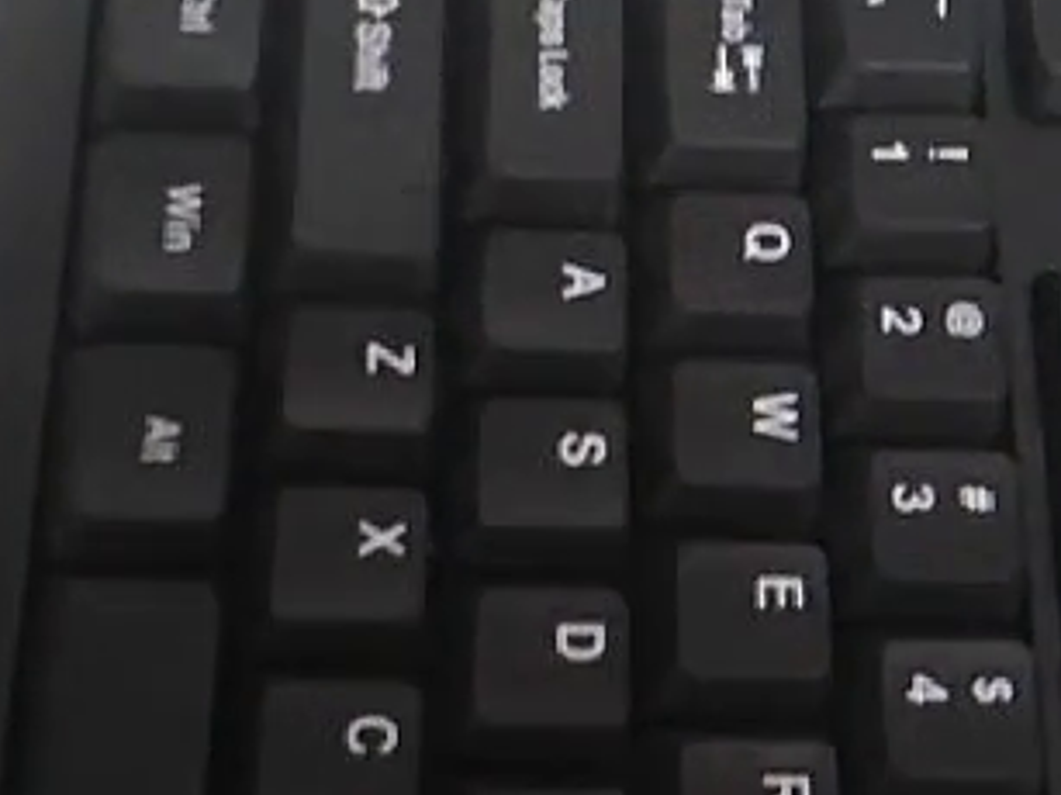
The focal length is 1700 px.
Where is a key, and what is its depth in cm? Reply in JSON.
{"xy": [371, 53], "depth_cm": 18.0}
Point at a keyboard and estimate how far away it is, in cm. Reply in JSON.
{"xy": [523, 413], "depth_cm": 16.6}
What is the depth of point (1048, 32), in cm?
18.6
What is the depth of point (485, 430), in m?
0.17
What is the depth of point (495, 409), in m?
0.17
